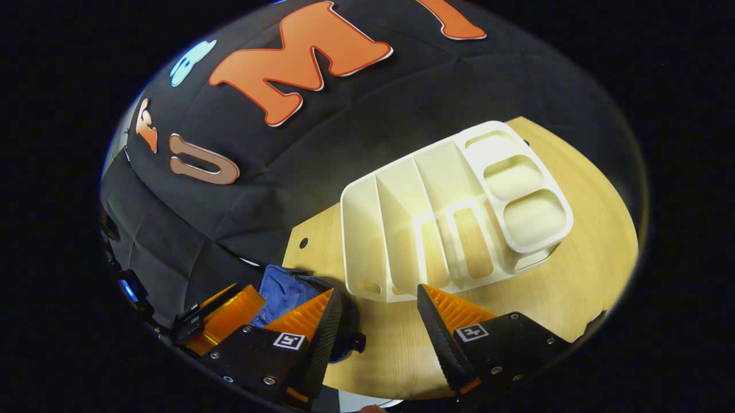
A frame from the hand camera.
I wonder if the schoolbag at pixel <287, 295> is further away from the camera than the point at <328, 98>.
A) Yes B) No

A

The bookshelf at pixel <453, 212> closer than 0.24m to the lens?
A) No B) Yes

A

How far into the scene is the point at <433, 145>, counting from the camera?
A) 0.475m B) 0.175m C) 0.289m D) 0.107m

C

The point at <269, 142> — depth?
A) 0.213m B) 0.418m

B

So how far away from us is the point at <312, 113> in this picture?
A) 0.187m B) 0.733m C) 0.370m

C

